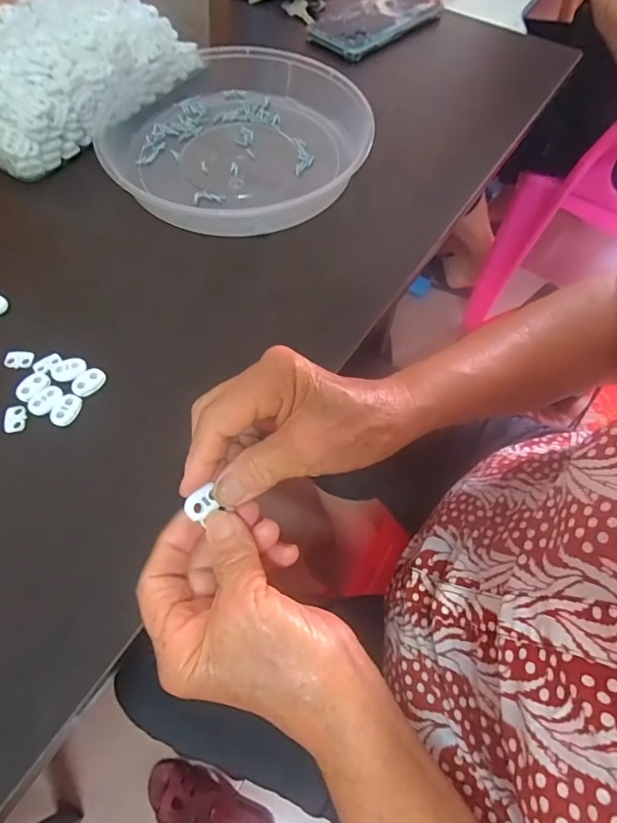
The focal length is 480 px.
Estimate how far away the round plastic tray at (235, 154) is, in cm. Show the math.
Opposite edges: (93, 142), (373, 142)
True span ≈ 25.5 cm
Span in pixels = 373 - 93 = 280 px
Depth = focal length × true span / span in pixels = 480 × 25.5 / 280 = 43.7 cm
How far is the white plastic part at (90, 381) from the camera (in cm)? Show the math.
Opposite edges: (74, 394), (102, 371)
True span ≈ 2.5 cm
Span in pixels = √((102 - 74)² + (394 - 371)²) = 36 px
Depth = focal length × true span / span in pixels = 480 × 2.5 / 36 = 33.3 cm
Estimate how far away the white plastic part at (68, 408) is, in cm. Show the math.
Opposite edges: (76, 395), (55, 426)
True span ≈ 2.4 cm
Span in pixels = √((76 - 55)² + (426 - 395)²) = 37 px
Depth = focal length × true span / span in pixels = 480 × 2.4 / 37 = 31.1 cm
